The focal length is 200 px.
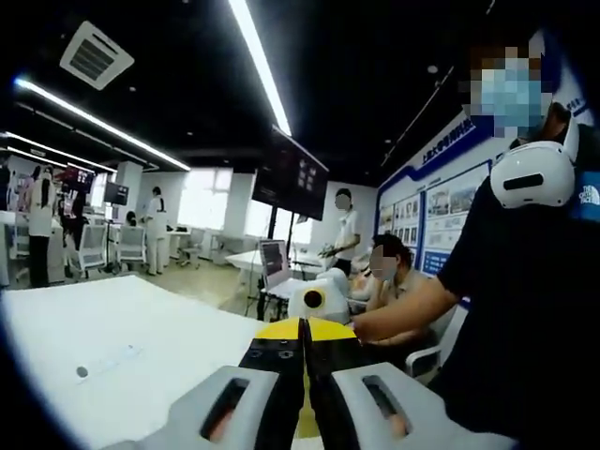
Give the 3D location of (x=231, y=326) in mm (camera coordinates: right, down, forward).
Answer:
(-282, 393, 665)

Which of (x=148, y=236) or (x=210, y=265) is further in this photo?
(x=210, y=265)

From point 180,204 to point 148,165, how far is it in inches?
81.20

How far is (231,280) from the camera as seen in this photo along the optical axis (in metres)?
3.682

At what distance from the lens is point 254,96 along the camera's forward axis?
2.291m

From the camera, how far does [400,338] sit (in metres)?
0.779

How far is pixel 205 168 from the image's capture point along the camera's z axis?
16.796 ft

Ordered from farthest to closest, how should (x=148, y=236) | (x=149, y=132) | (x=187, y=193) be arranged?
(x=187, y=193) > (x=149, y=132) > (x=148, y=236)

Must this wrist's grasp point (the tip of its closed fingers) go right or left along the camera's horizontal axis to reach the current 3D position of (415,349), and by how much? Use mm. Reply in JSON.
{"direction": "right", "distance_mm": 599}

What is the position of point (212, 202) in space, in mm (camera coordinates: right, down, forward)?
(-2461, -609, 4949)

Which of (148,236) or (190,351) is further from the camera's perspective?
(148,236)

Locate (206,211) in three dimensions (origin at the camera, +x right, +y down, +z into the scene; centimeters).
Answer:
(-261.1, -38.1, 490.9)

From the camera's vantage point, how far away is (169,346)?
16.29 inches

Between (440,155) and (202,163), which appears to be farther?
(202,163)

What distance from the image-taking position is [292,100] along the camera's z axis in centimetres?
230.0

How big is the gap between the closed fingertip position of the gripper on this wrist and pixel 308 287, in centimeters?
11.6

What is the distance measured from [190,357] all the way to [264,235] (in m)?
4.414

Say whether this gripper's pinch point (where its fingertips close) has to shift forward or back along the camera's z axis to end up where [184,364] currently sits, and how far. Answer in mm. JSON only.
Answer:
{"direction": "forward", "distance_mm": 241}

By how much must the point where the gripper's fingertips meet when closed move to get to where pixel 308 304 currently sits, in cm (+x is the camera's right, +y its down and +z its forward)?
(0.9, 4.6, 10.6)

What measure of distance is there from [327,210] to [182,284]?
3540 mm

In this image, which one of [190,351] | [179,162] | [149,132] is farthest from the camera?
[179,162]

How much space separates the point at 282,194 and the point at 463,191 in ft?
5.460

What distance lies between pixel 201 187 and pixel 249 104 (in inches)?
131.38

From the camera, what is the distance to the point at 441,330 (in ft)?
2.590

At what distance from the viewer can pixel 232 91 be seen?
7.120 feet

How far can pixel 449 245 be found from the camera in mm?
1544

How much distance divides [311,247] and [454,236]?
340.7 centimetres
